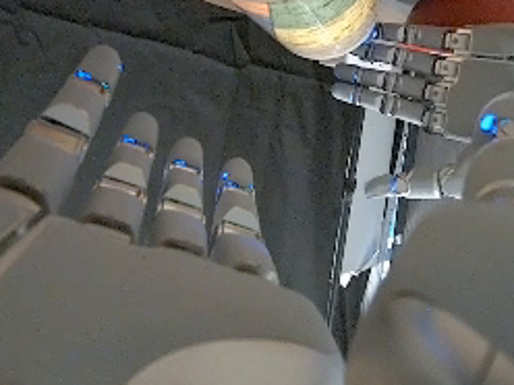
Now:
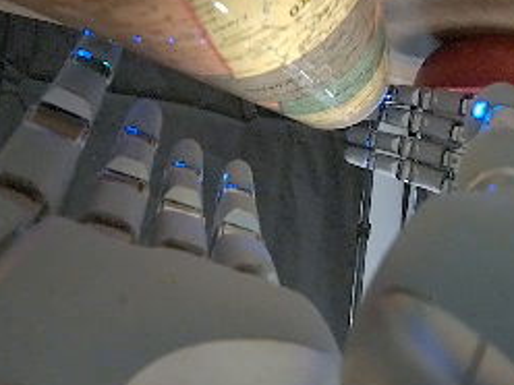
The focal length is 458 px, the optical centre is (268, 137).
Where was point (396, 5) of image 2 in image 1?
out of view
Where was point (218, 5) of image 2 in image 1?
out of view
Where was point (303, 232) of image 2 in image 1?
[291, 182]
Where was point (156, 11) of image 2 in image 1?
out of view
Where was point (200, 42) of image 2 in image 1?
out of view
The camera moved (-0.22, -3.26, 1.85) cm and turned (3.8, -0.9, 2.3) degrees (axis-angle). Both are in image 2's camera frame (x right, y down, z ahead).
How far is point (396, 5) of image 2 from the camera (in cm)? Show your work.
Same point in image 1: out of view, so can't triangulate
Depth ≈ 38.4 cm
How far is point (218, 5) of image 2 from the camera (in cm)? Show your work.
Same point in image 1: out of view, so can't triangulate
Depth ≈ 10.3 cm
